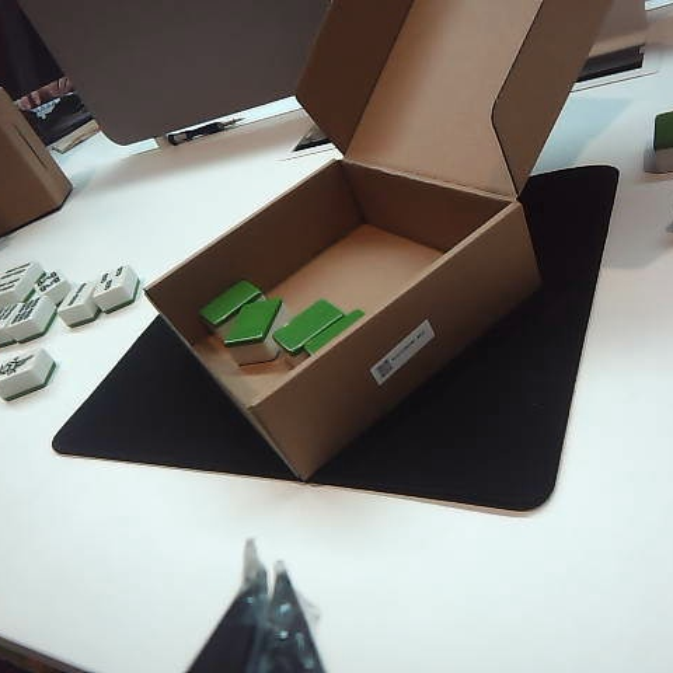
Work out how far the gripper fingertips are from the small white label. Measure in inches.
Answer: roughly 9.9in
